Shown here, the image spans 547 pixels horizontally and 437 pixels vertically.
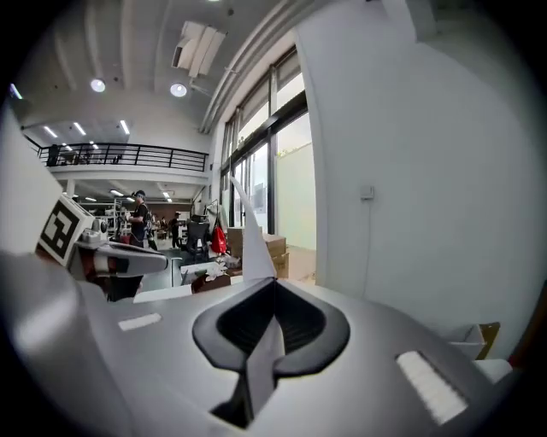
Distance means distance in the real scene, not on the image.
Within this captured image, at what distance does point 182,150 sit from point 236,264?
4997 mm

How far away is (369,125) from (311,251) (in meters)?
1.25

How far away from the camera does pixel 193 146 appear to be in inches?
160.08

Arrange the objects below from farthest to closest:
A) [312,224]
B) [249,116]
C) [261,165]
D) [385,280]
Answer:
[249,116], [261,165], [312,224], [385,280]

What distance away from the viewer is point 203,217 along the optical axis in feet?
7.91

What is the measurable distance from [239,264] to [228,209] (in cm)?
242.9

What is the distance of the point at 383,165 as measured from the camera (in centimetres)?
60.5

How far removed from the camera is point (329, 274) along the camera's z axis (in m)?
0.86

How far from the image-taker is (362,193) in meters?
0.71

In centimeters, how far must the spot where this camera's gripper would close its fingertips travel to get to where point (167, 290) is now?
69.3

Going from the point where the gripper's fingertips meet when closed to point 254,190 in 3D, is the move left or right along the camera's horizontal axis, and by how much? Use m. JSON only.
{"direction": "left", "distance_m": 0.384}

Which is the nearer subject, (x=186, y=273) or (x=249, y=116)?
(x=186, y=273)

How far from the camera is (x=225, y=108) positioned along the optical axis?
10.545 feet

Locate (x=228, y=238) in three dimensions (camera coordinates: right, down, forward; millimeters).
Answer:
(-433, 224, 1141)

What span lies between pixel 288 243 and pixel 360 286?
104.2 centimetres

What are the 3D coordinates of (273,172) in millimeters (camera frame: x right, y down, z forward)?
(-23, -621, 1869)

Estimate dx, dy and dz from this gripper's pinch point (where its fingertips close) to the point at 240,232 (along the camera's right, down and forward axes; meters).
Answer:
(-0.282, 0.099, 0.935)

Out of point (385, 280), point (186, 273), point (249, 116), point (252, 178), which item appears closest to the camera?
point (385, 280)

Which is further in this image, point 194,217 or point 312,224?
point 194,217

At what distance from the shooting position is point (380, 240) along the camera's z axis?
2.041 ft

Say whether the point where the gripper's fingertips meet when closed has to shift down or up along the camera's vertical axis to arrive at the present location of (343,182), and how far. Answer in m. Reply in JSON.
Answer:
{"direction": "up", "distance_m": 0.274}

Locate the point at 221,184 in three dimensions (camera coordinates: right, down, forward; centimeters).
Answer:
(-169.9, -93.8, 385.0)

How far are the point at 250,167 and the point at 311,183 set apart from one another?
152.7 cm

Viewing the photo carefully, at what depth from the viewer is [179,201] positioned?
506.2 cm

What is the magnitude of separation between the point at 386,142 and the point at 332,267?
91.0 centimetres

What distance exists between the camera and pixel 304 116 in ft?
4.79
